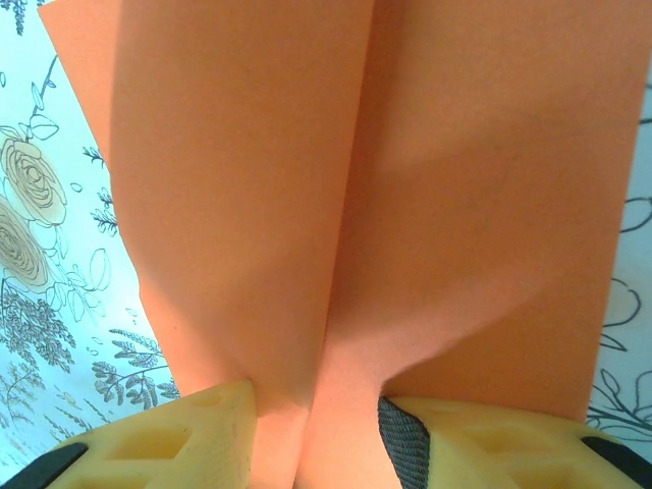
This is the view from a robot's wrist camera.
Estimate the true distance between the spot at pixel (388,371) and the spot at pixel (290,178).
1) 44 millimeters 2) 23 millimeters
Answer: 1) 44 millimeters
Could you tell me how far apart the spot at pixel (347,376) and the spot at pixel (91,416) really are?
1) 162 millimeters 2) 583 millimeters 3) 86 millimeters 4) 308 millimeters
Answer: 1) 162 millimeters
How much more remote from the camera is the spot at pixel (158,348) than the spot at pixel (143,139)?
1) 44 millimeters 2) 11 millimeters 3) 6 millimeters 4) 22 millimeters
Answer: 1) 44 millimeters
